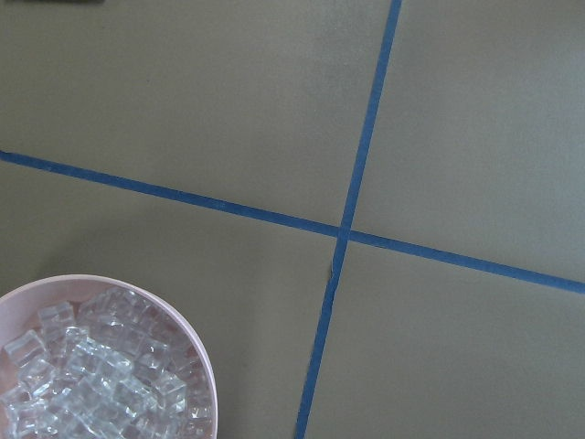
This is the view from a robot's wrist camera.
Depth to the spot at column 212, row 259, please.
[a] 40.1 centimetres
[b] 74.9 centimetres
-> [a]
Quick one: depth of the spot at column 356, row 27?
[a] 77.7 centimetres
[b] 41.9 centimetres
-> [b]
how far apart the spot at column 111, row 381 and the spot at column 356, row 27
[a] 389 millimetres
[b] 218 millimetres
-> [a]
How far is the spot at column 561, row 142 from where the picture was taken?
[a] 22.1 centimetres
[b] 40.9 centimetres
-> [b]
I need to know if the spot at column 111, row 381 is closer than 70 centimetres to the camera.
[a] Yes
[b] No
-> [a]
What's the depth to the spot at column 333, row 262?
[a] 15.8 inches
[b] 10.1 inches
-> [a]
